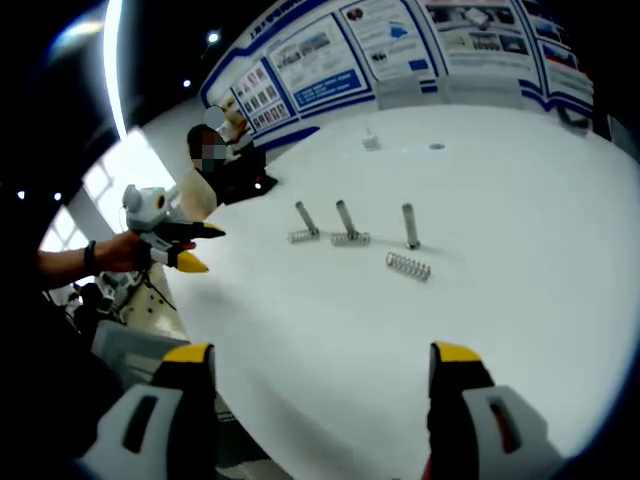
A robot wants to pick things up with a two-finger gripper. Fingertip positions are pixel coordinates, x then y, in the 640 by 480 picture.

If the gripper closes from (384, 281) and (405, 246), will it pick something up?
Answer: No

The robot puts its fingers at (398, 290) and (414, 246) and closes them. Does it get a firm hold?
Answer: No

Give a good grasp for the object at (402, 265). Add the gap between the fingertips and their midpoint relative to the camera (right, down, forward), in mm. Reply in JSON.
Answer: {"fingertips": [[375, 256], [445, 282]], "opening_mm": 89, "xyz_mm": [90, 22, 211]}

